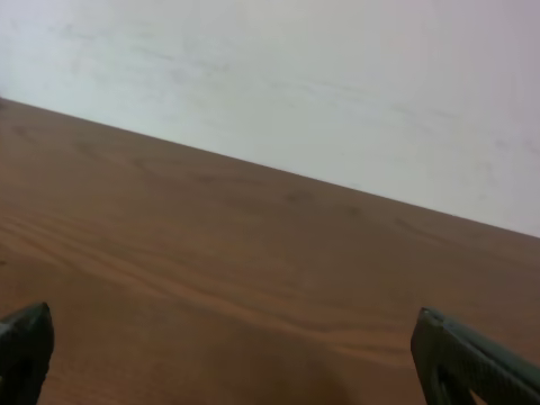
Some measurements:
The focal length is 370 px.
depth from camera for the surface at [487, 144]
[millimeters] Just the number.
552
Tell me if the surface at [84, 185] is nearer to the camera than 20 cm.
No
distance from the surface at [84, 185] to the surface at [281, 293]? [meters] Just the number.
0.282
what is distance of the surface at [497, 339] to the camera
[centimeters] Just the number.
38.0
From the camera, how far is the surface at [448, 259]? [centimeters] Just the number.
49.2
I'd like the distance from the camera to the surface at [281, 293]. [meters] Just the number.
0.361
